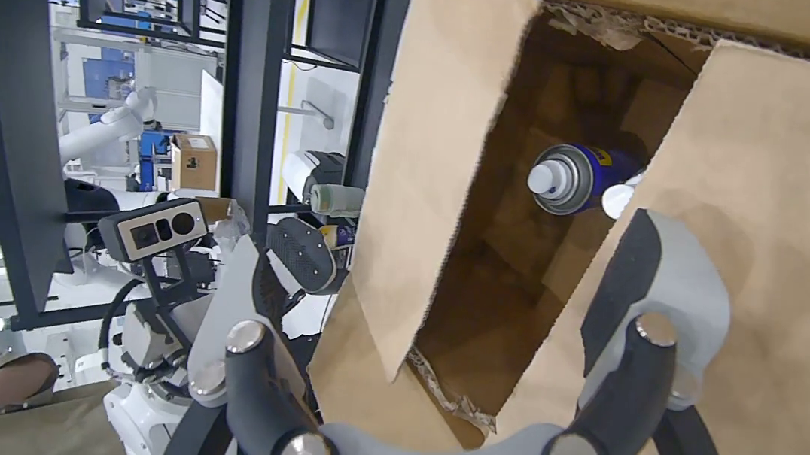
Operator: Were the photo reflected across its horizontal midline, where would the white nozzle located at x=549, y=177 end up, right or left?
Robot: Right
Operator: Suppose a toy car drives from the white nozzle straight to the photo's left side. Does it have to cross the middle of the photo?
Robot: Yes
